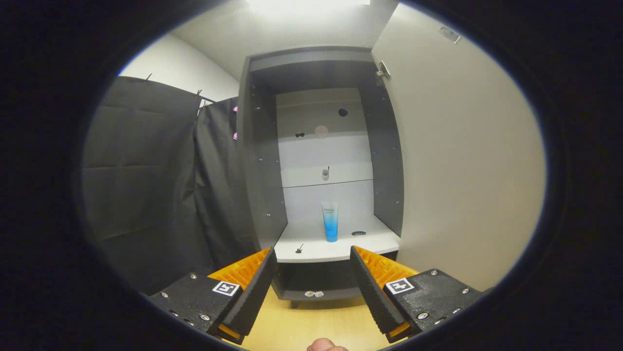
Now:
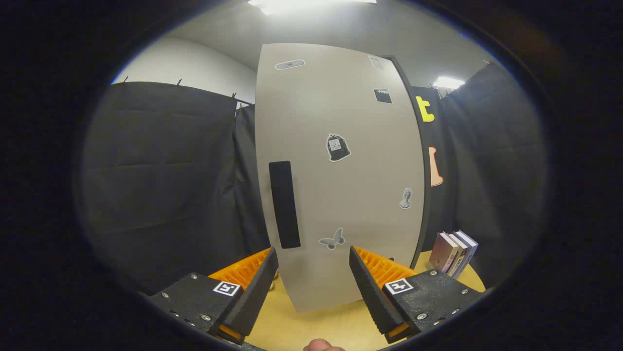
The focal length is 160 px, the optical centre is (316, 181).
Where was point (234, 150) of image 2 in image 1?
[195, 151]
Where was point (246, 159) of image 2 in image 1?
[206, 161]
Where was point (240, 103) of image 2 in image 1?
[204, 101]
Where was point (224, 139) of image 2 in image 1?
[185, 139]
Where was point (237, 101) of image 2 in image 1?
[202, 99]
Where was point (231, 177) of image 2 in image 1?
[191, 181]
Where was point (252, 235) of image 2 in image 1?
[217, 244]
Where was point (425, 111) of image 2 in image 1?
hidden
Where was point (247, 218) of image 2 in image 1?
[210, 227]
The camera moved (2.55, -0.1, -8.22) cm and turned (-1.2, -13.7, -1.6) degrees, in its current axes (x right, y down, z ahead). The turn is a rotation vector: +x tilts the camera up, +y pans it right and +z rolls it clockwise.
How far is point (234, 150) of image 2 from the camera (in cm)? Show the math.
Same point in image 1: (195, 151)
Lens distortion: too large to triangulate
Depth by eye: about 111.6 cm
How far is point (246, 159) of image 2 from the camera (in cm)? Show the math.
Same point in image 1: (206, 161)
Lens distortion: too large to triangulate
Depth by eye: about 107.5 cm
